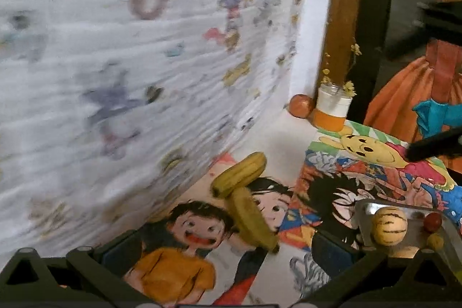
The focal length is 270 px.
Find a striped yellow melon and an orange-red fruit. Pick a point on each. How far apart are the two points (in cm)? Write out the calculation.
Striped yellow melon: pixel (389, 226), depth ≈ 27.9 cm
Orange-red fruit: pixel (301, 106), depth ≈ 64.1 cm
Difference in the image plane ≈ 22.8 cm
Depth difference = 64.1 − 27.9 = 36.2 cm
Distance = √(difference in the image plane² + depth difference²) = √(22.8² + 36.2²) = 42.8 cm
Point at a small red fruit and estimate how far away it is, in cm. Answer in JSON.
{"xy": [434, 222], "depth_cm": 31.4}
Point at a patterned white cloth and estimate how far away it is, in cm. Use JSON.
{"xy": [116, 62], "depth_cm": 15.9}
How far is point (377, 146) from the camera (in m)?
0.576
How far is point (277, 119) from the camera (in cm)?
63.1
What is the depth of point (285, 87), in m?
0.662
